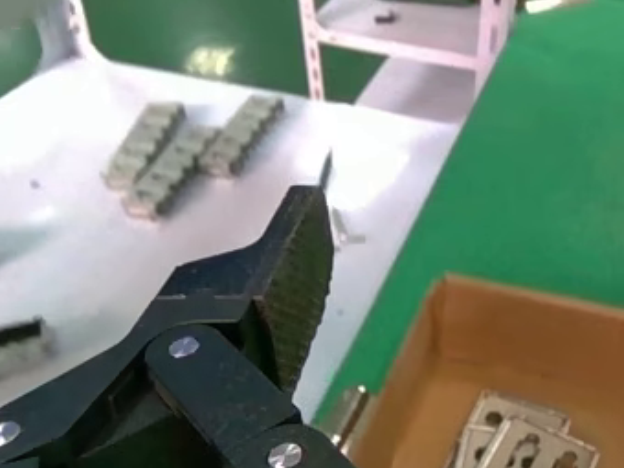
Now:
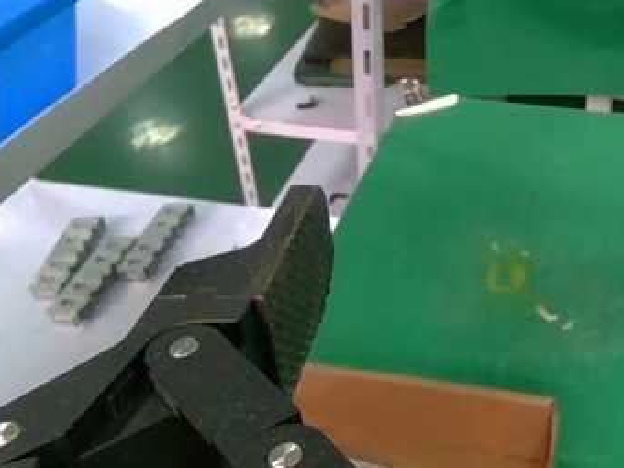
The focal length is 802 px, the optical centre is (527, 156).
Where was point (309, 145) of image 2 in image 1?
[383, 61]
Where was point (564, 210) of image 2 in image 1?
out of view
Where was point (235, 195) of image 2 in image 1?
hidden
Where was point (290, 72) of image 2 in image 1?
out of view
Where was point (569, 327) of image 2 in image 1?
out of view
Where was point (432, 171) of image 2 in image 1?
[574, 70]
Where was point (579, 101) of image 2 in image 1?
out of view
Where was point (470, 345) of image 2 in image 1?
out of view
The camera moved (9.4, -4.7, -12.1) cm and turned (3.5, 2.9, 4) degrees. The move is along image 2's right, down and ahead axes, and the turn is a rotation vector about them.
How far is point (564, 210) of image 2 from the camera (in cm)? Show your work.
Match in image 1: out of view, so can't triangulate
Estimated depth ≈ 73.8 cm
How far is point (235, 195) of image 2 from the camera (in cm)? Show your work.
Match in image 1: hidden, so can't triangulate
Estimated depth ≈ 210.0 cm
